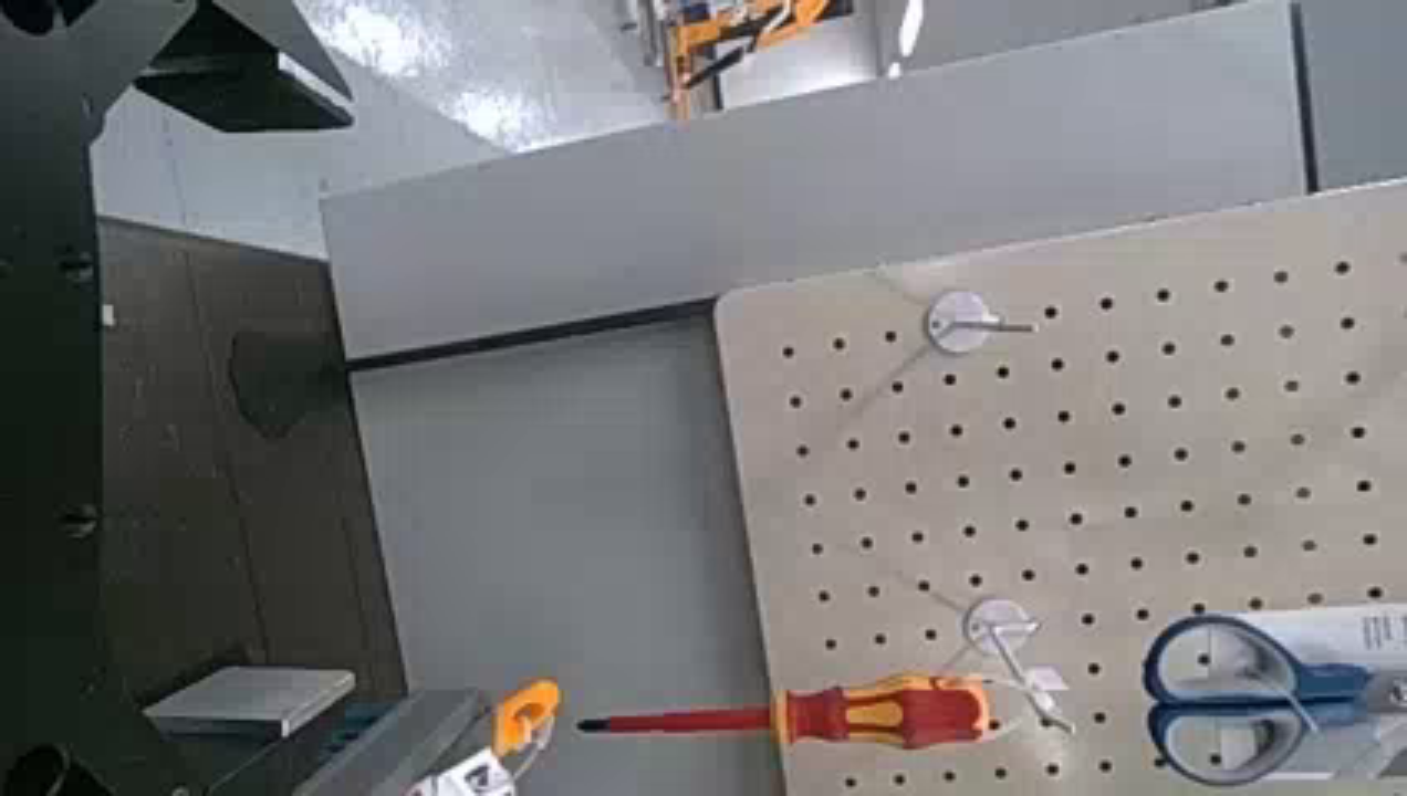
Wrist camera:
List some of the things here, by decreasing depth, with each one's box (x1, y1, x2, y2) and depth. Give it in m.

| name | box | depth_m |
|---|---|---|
| white pegboard hook | [962, 600, 1075, 733] | 0.407 |
| white pegboard hook | [926, 292, 1039, 355] | 0.396 |
| beige pegboard | [717, 182, 1407, 796] | 0.392 |
| red yellow screwdriver | [577, 673, 992, 750] | 0.329 |
| blue scissors | [1145, 614, 1407, 786] | 0.303 |

